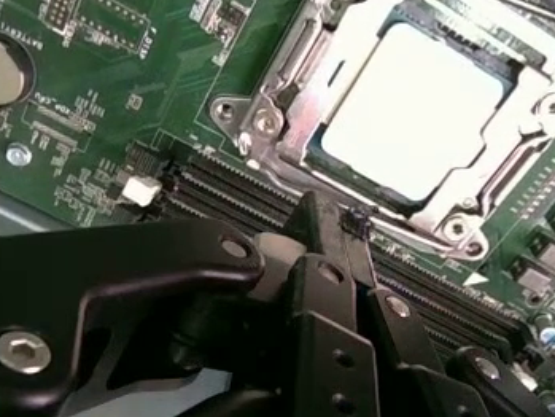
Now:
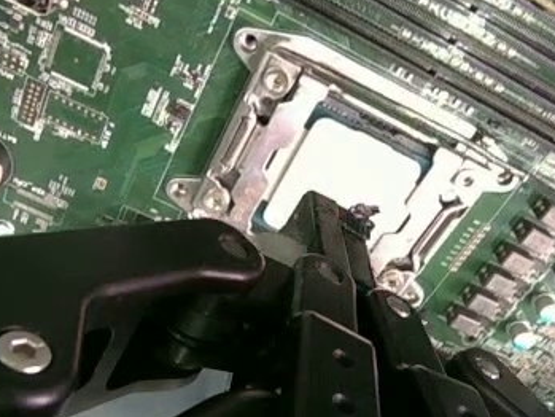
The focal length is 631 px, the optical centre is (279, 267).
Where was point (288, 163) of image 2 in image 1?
[354, 79]
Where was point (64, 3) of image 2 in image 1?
out of view
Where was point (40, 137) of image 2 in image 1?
[70, 43]
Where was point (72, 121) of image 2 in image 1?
[108, 25]
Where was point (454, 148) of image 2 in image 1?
[540, 68]
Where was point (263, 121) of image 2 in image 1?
[329, 28]
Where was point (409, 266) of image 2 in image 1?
[477, 210]
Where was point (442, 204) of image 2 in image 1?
[521, 136]
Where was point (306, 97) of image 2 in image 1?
out of view
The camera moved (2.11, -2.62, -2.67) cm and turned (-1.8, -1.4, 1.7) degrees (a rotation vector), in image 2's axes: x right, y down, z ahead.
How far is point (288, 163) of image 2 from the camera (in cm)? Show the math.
Same point in image 1: (354, 79)
Lens distortion: small
Corrected for the turn = (354, 79) rotated by (1.8, 1.4, -1.7) degrees = (365, 54)
Shift in y = 54 - 163 = -109 px
Pixels from centre = 54 - 267 = -213 px
Depth = (focal length * move down - pixels from centre * move ahead) / shift = (631 * (-2.62) - (-213) * (-2.67)) / (-109) = (-1653.22 - 568.71) / (-109) = -2221.93 / (-109) = 20.4 cm
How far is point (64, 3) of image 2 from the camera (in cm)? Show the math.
Same point in image 1: out of view, so can't triangulate
Depth by eye ~ 18.6 cm
